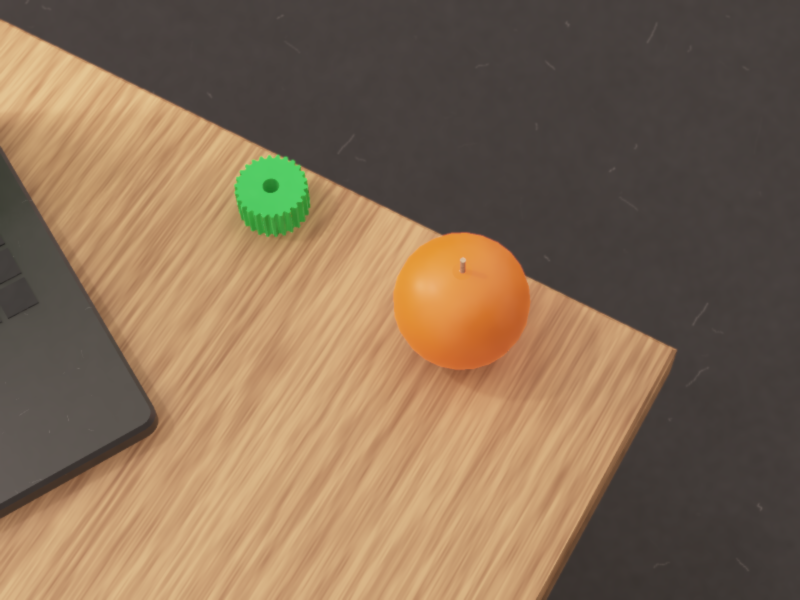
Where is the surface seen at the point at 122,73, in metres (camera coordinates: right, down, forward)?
(-0.295, -0.241, 1.578)

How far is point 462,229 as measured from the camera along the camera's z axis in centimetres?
148.1

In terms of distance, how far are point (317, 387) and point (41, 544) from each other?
0.468ft

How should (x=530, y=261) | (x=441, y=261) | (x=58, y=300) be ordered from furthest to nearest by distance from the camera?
(x=530, y=261), (x=58, y=300), (x=441, y=261)

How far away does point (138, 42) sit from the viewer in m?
1.596

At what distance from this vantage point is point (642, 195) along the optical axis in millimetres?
1495

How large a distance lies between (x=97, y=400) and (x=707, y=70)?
103.8cm

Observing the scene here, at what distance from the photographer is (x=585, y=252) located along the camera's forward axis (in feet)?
4.811

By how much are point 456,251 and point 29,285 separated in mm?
208

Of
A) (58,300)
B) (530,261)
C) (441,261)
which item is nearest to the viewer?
(441,261)

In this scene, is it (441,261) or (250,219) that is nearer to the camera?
(441,261)

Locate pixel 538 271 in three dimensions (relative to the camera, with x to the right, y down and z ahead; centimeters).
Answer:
(13.6, -2.8, 145.8)

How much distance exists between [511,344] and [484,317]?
0.026m

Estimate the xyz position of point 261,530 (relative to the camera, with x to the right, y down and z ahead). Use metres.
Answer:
(-0.062, 0.103, 0.662)

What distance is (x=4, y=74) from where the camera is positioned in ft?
2.558

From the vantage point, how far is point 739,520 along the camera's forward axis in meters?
1.337

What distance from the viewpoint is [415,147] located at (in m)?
1.527

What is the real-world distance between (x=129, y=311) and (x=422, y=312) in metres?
0.152

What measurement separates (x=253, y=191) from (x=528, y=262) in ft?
2.519

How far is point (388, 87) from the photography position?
1.562 metres

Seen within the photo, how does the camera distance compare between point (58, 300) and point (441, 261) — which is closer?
point (441, 261)

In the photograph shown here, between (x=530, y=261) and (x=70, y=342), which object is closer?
(x=70, y=342)

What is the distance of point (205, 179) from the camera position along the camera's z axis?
747 mm
